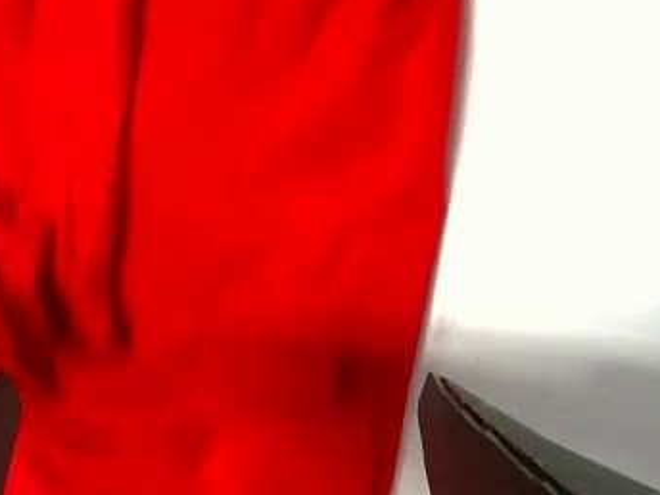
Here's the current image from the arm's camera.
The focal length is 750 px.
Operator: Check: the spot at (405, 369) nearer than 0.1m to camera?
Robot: No
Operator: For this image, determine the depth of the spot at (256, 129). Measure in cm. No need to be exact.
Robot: 23cm
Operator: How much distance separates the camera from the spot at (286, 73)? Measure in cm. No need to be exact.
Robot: 22cm
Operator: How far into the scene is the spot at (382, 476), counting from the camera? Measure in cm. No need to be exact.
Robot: 22cm
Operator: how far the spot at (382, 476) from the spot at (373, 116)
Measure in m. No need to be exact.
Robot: 0.10m
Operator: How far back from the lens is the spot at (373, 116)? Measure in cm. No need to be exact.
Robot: 21cm
